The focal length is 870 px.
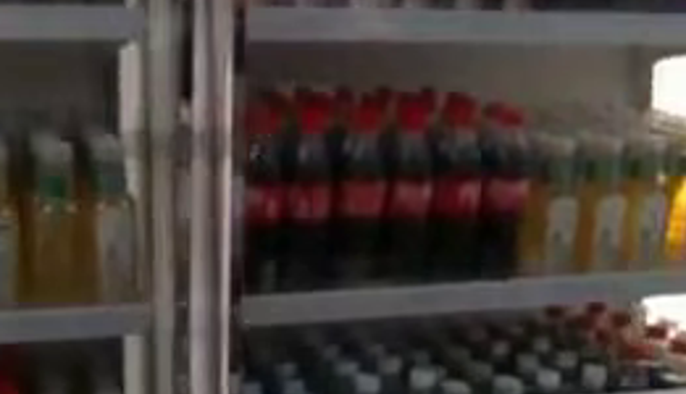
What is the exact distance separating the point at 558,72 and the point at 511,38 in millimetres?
497

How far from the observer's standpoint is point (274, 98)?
1.288m

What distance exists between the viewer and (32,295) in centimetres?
101.4

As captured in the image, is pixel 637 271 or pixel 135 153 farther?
pixel 637 271

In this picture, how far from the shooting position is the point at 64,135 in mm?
1100

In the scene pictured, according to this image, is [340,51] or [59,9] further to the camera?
[340,51]

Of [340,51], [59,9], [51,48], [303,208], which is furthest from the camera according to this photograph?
[340,51]

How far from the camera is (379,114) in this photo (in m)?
1.198

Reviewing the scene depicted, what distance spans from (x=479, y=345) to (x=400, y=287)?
315 millimetres

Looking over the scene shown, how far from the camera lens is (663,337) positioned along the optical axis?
1.431 m

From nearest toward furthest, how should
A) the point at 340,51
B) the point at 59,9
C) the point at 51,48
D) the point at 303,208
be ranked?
1. the point at 59,9
2. the point at 303,208
3. the point at 51,48
4. the point at 340,51

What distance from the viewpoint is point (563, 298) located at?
127.7cm

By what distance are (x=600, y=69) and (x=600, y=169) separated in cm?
47.0

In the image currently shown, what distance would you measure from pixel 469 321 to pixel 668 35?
528 mm

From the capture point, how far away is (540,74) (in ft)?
5.486

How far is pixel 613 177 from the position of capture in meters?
1.310

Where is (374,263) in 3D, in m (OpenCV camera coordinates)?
(0.037, 0.091, 1.201)

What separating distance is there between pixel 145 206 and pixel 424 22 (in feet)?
1.389

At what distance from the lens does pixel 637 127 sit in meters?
1.456

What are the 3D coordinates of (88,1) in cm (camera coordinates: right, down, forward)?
(-30.8, -23.8, 102.7)

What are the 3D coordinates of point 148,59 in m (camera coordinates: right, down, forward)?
(-0.233, -0.165, 1.026)

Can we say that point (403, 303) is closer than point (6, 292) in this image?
No

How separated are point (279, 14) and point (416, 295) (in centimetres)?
40.6
